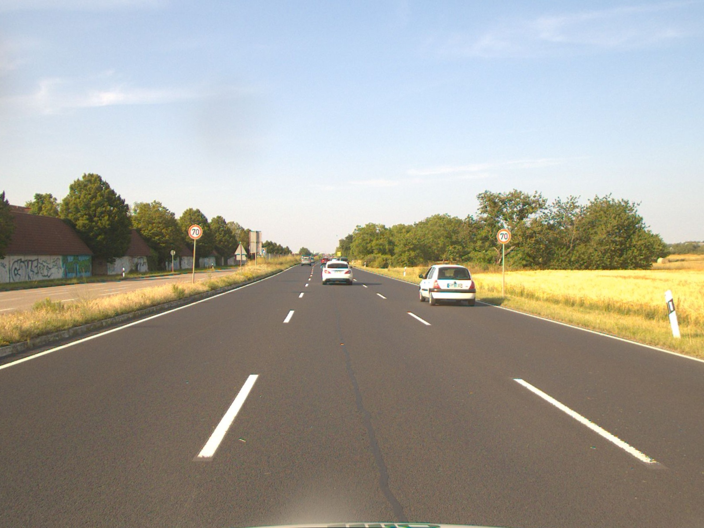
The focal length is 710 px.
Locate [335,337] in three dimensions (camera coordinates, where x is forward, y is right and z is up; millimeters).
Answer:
(14265, -324, -1409)

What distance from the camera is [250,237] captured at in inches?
3056

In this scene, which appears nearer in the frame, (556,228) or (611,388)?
(611,388)

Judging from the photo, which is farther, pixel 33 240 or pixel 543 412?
pixel 33 240

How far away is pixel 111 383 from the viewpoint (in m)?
8.79

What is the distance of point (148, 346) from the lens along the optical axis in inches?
492

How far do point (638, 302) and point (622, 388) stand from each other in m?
15.4

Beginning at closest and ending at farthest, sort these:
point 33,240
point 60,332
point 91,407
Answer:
point 91,407
point 60,332
point 33,240

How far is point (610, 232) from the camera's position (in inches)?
2812

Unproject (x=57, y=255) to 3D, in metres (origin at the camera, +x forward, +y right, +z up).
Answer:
(73.65, -30.65, 0.82)

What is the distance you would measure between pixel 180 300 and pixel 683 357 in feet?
55.3

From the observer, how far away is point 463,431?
6.49 meters

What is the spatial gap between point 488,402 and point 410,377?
183 cm

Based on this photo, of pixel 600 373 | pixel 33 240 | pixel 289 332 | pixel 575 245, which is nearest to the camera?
pixel 600 373

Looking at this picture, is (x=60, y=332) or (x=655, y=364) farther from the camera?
(x=60, y=332)

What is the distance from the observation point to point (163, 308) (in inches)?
847

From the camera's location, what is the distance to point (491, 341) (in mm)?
13941

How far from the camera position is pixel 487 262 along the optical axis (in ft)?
250

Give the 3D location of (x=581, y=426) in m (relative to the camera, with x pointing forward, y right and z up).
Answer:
(6.74, 2.17, -1.46)

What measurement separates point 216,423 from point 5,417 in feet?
6.77

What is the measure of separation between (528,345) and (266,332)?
17.3ft

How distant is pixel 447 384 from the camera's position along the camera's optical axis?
905 centimetres

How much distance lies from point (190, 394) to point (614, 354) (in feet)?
24.6
